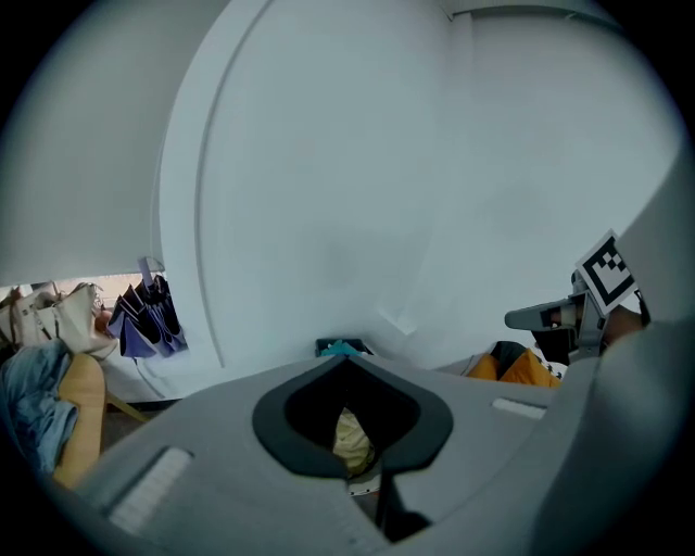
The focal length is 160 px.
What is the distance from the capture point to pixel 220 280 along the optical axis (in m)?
0.43

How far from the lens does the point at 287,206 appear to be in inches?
18.09

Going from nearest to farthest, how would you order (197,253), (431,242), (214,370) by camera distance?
(197,253) < (214,370) < (431,242)

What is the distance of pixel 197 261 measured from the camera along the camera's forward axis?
354mm

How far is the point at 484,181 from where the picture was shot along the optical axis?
0.55 meters

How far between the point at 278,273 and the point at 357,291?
41.6 cm

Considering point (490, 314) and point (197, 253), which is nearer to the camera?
point (197, 253)

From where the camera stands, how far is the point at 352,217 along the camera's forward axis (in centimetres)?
61.2

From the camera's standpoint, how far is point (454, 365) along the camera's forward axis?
2.396ft

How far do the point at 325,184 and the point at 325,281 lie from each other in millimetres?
373

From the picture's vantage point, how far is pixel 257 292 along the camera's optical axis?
520 millimetres

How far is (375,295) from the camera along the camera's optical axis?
3.040 ft

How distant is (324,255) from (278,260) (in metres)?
0.17

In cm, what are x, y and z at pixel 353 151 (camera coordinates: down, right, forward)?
(-42.6, 2.4, 48.4)

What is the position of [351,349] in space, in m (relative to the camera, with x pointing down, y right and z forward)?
(0.354, 0.023, 0.746)

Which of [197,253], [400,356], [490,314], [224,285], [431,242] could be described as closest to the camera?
[197,253]

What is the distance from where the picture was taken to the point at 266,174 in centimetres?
38.3

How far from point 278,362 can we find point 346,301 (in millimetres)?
454

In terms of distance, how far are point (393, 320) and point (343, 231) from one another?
0.61 metres

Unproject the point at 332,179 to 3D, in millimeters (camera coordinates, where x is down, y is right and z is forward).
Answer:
(-317, -45, 497)

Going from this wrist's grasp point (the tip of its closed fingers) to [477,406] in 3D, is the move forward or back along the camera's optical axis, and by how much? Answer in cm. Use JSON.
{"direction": "back", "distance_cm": 6.7}

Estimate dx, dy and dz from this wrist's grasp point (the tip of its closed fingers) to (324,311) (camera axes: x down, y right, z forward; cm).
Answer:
(11.2, -11.1, 63.4)

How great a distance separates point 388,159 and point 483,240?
1.794ft

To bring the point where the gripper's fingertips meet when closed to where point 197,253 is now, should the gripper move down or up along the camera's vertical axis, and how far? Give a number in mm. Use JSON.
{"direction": "up", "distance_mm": 113}

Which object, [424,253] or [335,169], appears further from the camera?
[424,253]

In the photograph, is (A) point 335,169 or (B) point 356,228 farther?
(B) point 356,228

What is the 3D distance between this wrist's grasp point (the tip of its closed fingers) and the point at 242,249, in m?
0.47
